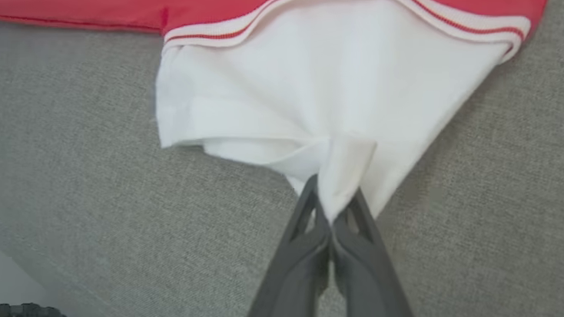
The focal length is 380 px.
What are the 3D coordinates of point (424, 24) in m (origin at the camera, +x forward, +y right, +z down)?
(0.134, 0.053, -0.051)

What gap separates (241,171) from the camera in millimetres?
160

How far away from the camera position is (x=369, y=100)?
128 mm

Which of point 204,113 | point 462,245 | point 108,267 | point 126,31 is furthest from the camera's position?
point 126,31

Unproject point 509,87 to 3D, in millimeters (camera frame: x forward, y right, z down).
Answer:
(126, 83, -26)

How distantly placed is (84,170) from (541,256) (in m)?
0.209

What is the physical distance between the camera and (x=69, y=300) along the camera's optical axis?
0.206 metres

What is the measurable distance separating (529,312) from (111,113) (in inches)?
7.98

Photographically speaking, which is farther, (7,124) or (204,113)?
(7,124)

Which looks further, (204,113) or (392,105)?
(204,113)

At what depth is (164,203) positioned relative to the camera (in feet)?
0.583

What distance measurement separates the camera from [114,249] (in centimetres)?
19.0

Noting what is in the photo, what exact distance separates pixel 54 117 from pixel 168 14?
90 millimetres

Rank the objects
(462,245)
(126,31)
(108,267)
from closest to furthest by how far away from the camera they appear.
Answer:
(462,245), (108,267), (126,31)

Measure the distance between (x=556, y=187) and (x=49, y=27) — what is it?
11.47 inches

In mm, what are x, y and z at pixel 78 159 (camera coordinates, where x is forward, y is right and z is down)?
(213, -105, 0)

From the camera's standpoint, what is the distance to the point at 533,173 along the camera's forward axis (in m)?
0.114

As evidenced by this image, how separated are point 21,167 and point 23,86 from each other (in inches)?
2.03

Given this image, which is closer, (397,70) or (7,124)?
(397,70)

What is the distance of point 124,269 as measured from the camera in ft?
0.610

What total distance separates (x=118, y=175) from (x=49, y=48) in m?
0.111

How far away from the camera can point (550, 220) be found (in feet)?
0.353

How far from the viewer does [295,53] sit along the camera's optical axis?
0.491ft
